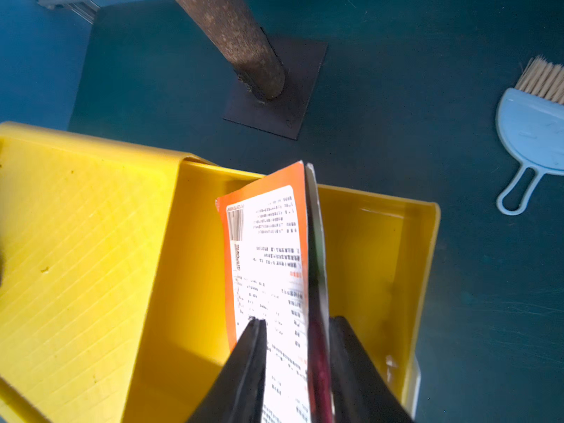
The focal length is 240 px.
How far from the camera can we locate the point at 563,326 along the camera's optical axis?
23.0 cm

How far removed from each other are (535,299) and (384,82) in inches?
11.34

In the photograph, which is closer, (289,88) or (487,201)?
(487,201)

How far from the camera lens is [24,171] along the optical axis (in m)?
0.193

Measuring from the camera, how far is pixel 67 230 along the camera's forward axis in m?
0.169

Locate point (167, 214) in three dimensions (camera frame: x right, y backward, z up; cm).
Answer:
(-6.6, -13.9, -0.1)

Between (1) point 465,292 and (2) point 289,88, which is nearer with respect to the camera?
(1) point 465,292

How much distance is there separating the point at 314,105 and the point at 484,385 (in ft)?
1.229

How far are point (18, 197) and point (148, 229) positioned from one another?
139 millimetres

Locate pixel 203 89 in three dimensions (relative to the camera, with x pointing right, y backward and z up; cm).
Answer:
(-14.1, -43.0, 20.8)

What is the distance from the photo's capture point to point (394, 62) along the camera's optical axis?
0.309 m

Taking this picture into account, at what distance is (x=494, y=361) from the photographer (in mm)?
249

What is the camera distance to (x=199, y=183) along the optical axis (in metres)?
0.159

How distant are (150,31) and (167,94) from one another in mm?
160

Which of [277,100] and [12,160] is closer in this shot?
[12,160]

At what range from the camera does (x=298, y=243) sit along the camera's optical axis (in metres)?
0.106

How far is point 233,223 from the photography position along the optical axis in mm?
163
